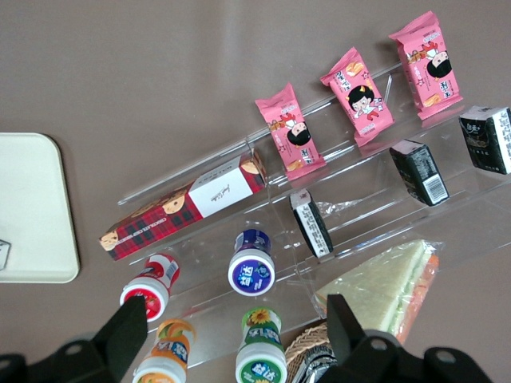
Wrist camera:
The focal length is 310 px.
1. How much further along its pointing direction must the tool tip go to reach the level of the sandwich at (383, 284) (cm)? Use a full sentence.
The axial distance from the jaws to the sandwich at (383, 284) is 16.6 cm.
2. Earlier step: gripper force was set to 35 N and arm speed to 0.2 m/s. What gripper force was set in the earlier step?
35 N
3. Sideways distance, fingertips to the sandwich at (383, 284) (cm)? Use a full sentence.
The horizontal offset in the image from the tool tip to the sandwich at (383, 284) is 14.2 cm to the right.
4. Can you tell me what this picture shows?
A robot gripper reaches over a clear plastic rack holding pink snack packets, small black boxes, a red plaid cookie box, capped bottles and a wrapped sandwich, with a white board lying to the left.
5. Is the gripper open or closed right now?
The gripper is open.
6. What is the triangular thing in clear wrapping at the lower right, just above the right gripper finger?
A packaged sandwich
